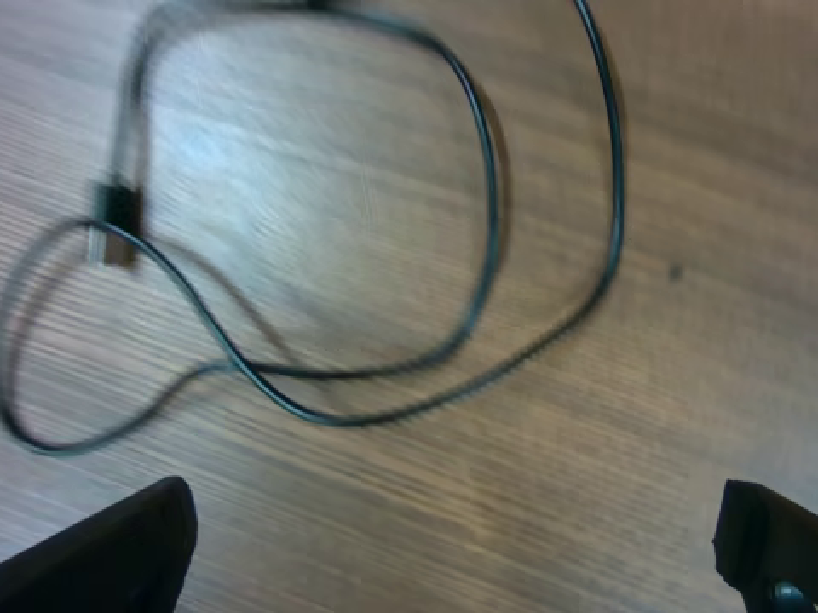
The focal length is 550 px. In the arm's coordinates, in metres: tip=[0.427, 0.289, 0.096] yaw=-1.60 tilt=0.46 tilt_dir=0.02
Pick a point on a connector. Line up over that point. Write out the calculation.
Connector: pixel (116, 220)
Where the gripper would land: (473, 413)
Error right in the picture ≈ -0.129 m
Error up in the picture ≈ 0.068 m
Picture right, in the arm's axes = (cos(yaw), sin(yaw)) = (cos(-1.60), sin(-1.60)) = (-0.029, -1.000)
Picture up, in the arm's axes = (-sin(yaw), cos(yaw)) = (1.000, -0.029)
Move = error right · picture right + error up · picture up = -0.129 · (-0.029, -1.000) + 0.068 · (1.000, -0.029) = (0.072, 0.127) m
Goal = tip + move = (0.427, 0.289) + (0.072, 0.127) = (0.499, 0.416) m
Length of the move = √(0.072² + 0.127²) = 0.146 m
Lined up already (within 0.02 m)? 0.146 ≥ 0.02, so no
